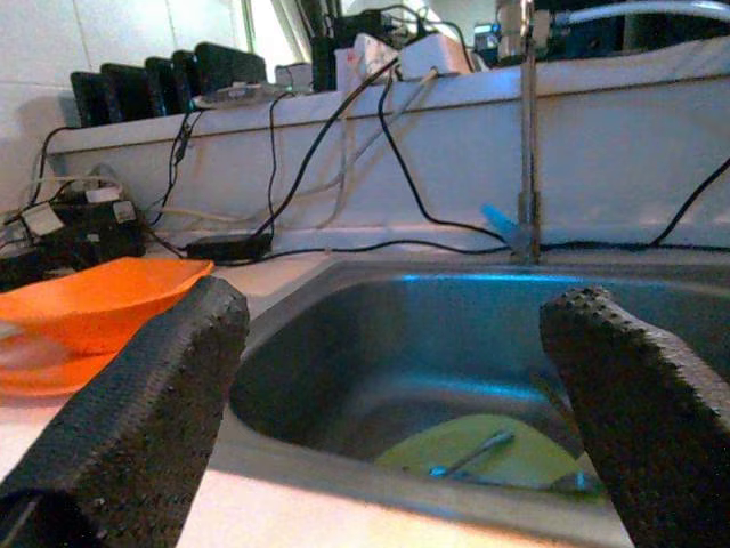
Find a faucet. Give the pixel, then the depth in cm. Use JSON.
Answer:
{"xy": [526, 126], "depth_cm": 53.5}

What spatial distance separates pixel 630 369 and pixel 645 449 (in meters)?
0.012

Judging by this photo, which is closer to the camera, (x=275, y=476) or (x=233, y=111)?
(x=275, y=476)

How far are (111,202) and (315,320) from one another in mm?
499

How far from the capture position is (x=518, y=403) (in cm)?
57.3

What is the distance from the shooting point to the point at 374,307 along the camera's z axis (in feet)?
1.961

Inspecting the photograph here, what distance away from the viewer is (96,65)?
1.007m

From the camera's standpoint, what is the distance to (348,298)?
58.5cm

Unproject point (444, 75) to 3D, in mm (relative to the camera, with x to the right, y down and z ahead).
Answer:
(103, -241, 570)

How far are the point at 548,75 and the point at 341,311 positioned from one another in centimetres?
37.1

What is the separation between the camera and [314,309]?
0.542 metres

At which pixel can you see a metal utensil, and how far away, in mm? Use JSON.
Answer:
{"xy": [468, 454], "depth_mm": 509}

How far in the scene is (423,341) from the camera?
60.8cm

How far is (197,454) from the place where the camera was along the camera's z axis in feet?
0.246

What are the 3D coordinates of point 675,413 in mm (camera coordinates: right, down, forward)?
(45, 21, 65)

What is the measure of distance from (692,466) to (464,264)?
54.7 centimetres

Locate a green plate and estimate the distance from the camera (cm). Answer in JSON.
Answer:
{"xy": [520, 461], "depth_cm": 48.9}

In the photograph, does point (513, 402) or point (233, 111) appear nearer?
point (513, 402)

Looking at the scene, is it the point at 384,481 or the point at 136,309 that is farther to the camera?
the point at 136,309

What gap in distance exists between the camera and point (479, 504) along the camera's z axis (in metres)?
0.218
